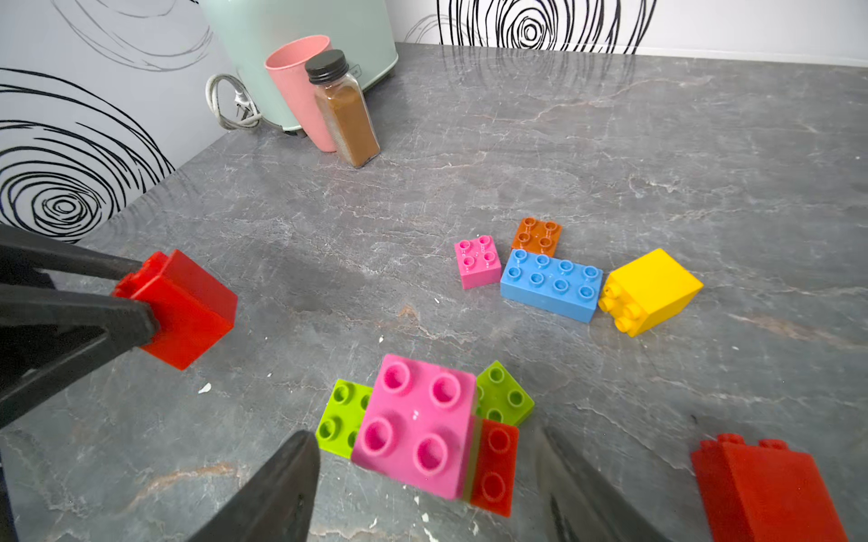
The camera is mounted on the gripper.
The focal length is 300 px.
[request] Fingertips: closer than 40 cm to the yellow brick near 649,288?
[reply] yes
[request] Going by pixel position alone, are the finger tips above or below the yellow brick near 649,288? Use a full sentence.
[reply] In the picture, the finger tips are below the yellow brick near 649,288.
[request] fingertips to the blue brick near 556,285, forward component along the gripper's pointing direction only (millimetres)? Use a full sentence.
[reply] Along the tool axis, the blue brick near 556,285 sits beyond the tool tip by 123 mm.
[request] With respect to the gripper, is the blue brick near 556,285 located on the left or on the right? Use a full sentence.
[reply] To bring the tool in line with the blue brick near 556,285, nudge it right.
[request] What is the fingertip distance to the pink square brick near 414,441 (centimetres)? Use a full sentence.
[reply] Measured from the fingertips, the pink square brick near 414,441 is 1.0 cm away.
